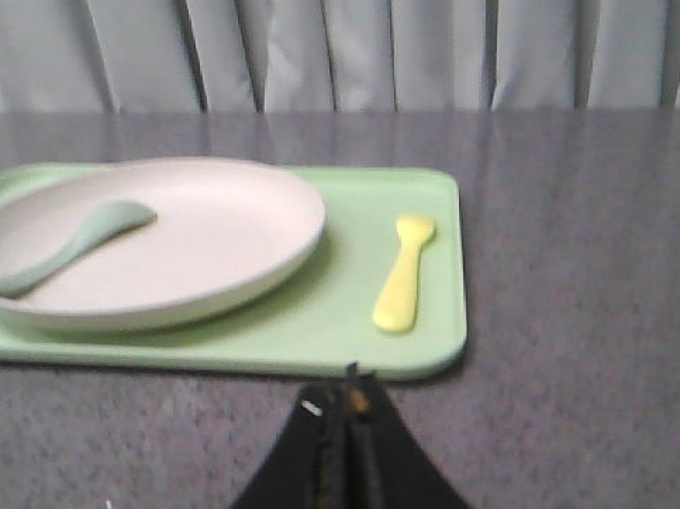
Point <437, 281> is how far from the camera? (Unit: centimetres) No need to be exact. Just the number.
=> 42
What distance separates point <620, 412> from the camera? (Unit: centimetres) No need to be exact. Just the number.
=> 31
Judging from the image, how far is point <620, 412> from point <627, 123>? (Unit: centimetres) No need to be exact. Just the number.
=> 46
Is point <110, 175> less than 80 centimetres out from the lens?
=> Yes
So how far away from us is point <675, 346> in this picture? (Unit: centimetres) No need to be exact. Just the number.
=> 35
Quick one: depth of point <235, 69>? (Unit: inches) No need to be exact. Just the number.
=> 30
